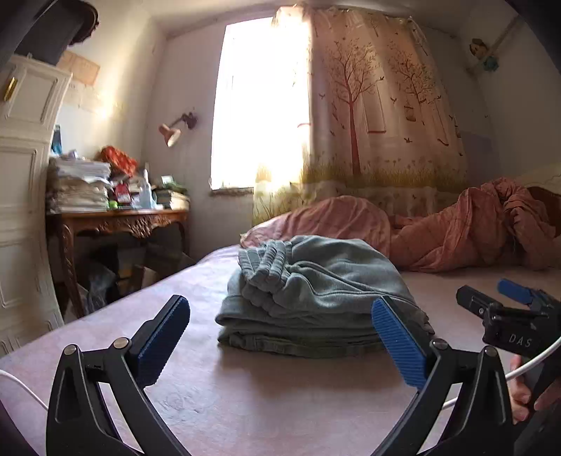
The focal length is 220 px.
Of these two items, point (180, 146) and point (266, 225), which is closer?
point (266, 225)

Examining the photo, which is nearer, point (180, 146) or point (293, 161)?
point (293, 161)

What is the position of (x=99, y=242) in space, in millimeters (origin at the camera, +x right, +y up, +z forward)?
(-1046, -50, 917)

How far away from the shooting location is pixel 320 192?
1.087m

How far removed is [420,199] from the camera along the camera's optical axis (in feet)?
3.359

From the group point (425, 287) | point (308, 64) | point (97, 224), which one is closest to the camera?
point (425, 287)

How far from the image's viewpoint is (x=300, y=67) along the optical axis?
3.531ft

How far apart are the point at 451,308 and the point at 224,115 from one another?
152.3cm

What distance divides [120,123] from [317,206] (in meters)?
1.542

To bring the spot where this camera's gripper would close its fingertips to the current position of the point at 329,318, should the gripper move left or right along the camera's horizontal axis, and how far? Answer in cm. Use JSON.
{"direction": "right", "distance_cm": 6.3}

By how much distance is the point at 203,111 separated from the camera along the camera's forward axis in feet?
4.199

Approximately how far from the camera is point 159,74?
1318 mm

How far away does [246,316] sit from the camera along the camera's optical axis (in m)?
0.267

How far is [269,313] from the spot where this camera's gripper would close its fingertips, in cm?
15.7

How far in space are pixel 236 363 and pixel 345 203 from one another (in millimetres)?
704

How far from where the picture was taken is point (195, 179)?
4.372 feet

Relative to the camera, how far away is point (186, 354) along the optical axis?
0.802ft

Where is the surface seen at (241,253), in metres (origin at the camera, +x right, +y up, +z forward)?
(-0.062, -0.032, 0.337)

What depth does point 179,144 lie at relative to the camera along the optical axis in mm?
1329

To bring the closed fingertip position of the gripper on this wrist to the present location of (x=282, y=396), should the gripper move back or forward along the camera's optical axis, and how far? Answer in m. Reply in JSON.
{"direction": "forward", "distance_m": 0.054}

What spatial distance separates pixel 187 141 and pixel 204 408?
1.540 m

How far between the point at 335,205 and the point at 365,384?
0.678m

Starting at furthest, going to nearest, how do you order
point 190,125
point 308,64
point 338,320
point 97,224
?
point 190,125 → point 308,64 → point 97,224 → point 338,320

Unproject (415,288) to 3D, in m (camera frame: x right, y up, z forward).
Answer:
(0.353, -0.143, 0.467)

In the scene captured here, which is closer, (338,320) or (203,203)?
(338,320)

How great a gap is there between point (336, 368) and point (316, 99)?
128.1 cm

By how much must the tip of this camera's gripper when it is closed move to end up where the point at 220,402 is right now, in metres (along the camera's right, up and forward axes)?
(-0.063, -0.141, 0.037)
